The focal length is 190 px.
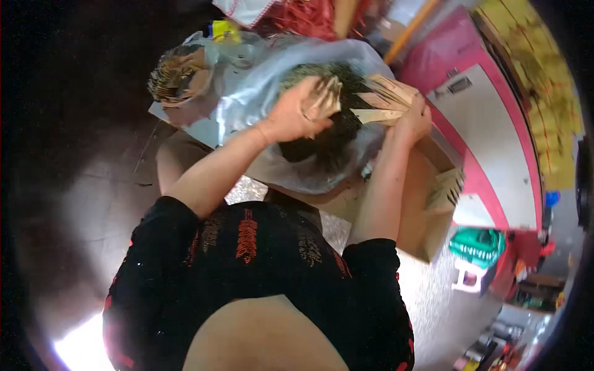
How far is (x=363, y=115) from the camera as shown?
0.951 ft

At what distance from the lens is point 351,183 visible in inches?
18.12

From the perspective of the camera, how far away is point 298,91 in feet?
0.83

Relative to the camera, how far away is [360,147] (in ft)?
1.35

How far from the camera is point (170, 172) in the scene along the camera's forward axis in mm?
342

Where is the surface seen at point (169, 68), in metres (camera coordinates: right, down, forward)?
(-0.300, -0.261, 0.291)

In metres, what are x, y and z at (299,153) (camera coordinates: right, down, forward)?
(-0.006, -0.064, 0.403)

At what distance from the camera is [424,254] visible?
496 millimetres

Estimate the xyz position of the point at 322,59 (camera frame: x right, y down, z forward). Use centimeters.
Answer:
(4.8, -29.7, 38.2)

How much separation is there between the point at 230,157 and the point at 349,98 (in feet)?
1.04

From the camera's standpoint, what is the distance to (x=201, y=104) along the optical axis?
393mm

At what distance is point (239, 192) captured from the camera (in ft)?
3.06

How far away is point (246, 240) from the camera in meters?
0.22

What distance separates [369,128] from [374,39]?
0.57m
